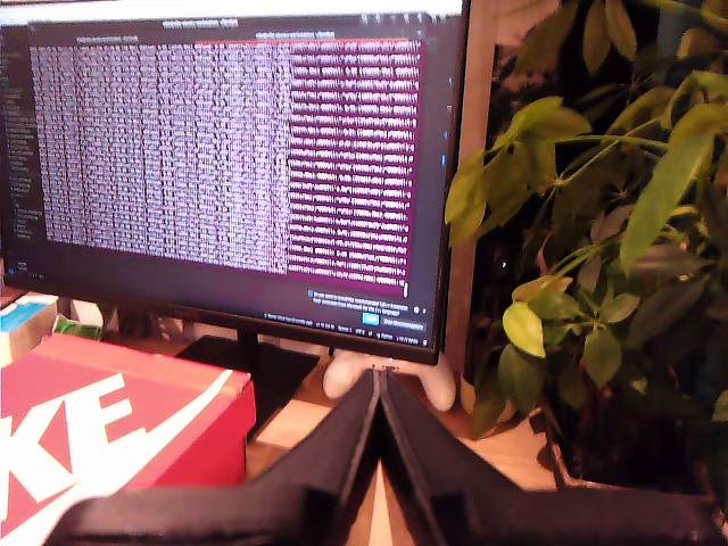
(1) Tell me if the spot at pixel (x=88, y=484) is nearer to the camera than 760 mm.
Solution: Yep.
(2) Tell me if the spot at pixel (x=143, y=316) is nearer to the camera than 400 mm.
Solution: Nope.
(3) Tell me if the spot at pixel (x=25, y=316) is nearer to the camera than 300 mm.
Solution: Nope.
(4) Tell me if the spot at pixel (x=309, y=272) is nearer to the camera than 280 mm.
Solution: Nope.
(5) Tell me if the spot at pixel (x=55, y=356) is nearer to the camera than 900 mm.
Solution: Yep.
